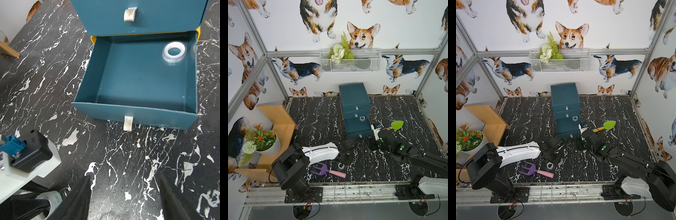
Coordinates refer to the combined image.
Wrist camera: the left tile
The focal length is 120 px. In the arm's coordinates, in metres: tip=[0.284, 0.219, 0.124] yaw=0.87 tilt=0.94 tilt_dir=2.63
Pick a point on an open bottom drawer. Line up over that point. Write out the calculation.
Open bottom drawer: at (145, 114)
Going straight down, the gripper lands at: (143, 178)
Error right in the picture ~ 0.012 m
Error up in the picture ~ 0.078 m
Picture right, in the arm's axes = (cos(yaw), sin(yaw)) = (cos(0.87), sin(0.87)) = (0.645, 0.764)
Picture up, in the arm's axes = (-sin(yaw), cos(yaw)) = (-0.764, 0.645)
Move = error right * picture right + error up * picture up = 0.012 * (0.645, 0.764) + 0.078 * (-0.764, 0.645) = (-0.052, 0.059) m
Target = tip + move = (0.284, 0.219) + (-0.052, 0.059) = (0.232, 0.278) m
Distance to move = sqrt((-0.052)**2 + 0.059**2) = 0.079 m
Already lined up (within 0.02 m)? 0.079 >= 0.02, so no
